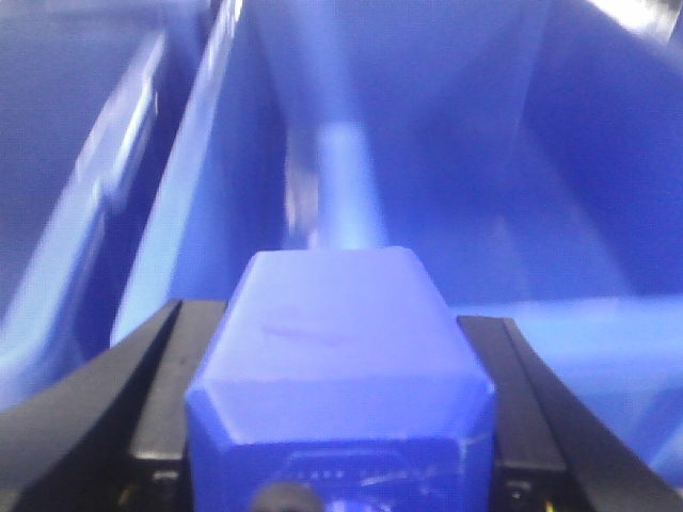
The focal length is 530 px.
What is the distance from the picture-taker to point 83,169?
29.4 centimetres

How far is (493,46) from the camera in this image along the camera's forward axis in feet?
1.92

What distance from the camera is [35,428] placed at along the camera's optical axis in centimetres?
6.9

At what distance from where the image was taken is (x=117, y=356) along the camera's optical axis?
0.09 meters

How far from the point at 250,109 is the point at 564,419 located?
44.0cm

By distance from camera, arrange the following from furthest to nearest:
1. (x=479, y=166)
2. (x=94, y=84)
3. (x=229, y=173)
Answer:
(x=479, y=166), (x=94, y=84), (x=229, y=173)

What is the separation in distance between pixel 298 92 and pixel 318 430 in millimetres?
580

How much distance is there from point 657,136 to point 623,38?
0.09 m

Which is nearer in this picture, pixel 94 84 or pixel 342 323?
pixel 342 323

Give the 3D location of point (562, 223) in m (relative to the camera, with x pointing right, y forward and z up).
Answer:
(0.218, 0.494, 0.009)

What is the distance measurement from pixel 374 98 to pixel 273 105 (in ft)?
0.39

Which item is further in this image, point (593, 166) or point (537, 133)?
point (537, 133)

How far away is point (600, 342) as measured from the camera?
0.19 metres

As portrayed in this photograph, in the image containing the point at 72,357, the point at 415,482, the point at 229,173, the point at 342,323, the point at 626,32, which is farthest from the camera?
the point at 626,32

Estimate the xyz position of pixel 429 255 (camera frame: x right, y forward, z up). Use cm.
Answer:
(9.0, 47.0, -2.0)

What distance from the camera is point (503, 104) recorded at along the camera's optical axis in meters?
0.62

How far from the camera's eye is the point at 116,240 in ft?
0.94

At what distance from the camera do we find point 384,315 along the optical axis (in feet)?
0.30

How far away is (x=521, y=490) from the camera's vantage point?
0.233ft

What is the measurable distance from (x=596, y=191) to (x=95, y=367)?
1.602 feet

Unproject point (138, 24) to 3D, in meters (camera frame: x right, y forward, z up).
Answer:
(-0.164, 0.456, 0.180)

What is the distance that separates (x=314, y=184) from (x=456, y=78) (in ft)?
0.69

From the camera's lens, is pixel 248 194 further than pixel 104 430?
Yes
